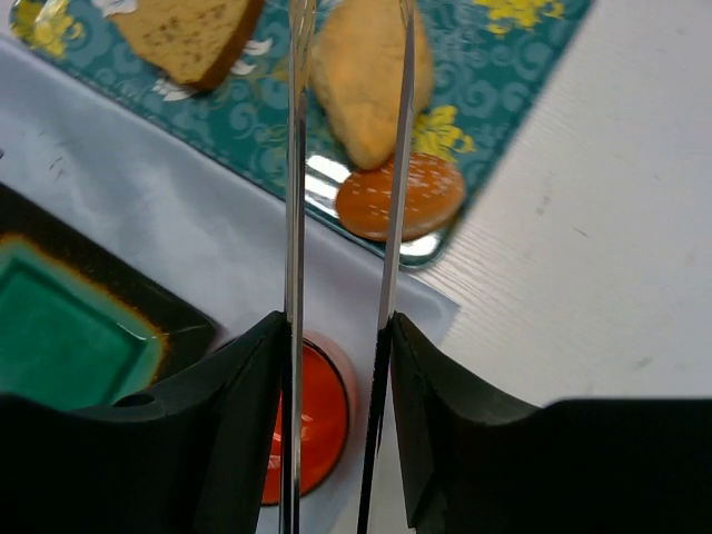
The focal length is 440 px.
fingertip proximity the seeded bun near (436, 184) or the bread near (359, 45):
The seeded bun.
